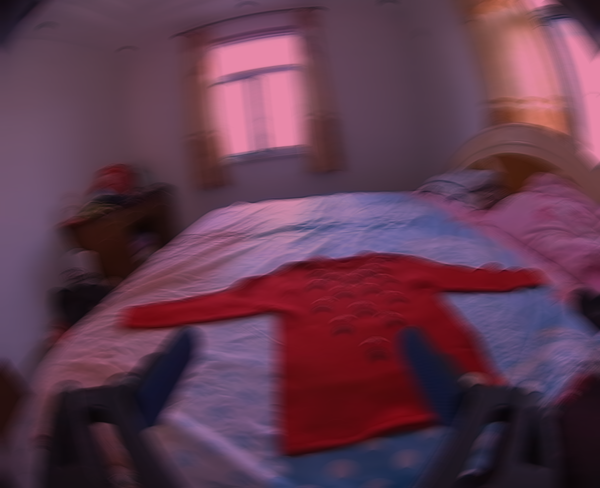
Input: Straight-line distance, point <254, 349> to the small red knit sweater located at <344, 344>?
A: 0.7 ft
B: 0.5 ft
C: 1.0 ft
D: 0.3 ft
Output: B
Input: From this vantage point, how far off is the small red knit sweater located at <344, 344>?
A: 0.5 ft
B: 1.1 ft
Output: B
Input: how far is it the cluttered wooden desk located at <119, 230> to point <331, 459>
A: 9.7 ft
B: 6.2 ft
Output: B
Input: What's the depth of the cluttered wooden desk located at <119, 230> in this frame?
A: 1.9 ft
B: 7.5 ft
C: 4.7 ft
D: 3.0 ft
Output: C
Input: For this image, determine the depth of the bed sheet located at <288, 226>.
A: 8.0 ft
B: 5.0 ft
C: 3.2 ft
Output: C
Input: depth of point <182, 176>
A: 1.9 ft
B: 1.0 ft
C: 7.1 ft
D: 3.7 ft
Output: C
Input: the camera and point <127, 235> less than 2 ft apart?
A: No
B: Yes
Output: A
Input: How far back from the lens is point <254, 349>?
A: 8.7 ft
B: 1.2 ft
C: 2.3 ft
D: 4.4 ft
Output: B
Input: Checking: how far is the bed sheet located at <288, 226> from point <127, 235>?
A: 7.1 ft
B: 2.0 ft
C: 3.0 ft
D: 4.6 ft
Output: D
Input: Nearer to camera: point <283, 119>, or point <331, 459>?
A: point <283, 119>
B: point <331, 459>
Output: B
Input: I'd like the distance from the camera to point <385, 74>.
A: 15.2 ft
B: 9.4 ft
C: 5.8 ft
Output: C
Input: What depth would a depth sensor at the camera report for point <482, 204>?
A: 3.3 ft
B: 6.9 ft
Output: A
